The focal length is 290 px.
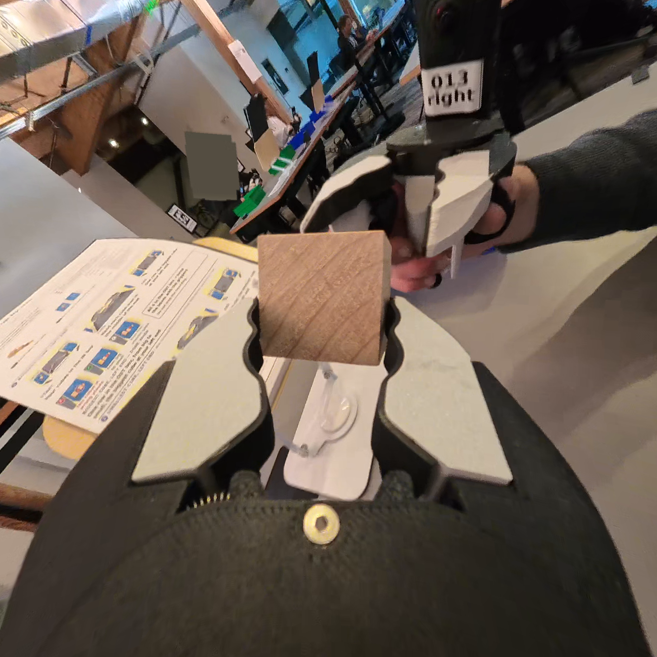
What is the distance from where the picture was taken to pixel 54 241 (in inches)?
136.53

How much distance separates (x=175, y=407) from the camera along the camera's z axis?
7.4 centimetres

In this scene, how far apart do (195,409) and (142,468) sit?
1.6 cm

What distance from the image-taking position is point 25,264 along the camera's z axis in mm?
3258

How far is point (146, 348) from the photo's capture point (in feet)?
1.176

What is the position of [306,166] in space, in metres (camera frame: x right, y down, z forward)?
(-0.207, -1.536, 2.666)

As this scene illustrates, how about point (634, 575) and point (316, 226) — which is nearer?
point (316, 226)

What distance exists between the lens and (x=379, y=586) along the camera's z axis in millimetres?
43

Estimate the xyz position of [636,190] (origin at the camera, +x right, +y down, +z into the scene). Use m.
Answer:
(0.262, -0.119, 0.248)

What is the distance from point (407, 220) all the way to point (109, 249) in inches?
20.12

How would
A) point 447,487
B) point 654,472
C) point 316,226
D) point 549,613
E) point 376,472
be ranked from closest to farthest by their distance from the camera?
point 549,613, point 447,487, point 316,226, point 654,472, point 376,472

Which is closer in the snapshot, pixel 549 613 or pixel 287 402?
pixel 549 613

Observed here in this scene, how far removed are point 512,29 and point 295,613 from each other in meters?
2.284

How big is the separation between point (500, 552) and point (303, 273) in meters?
0.094

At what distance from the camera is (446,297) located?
18.84 inches

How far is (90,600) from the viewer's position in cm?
4.1

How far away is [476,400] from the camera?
0.078 m
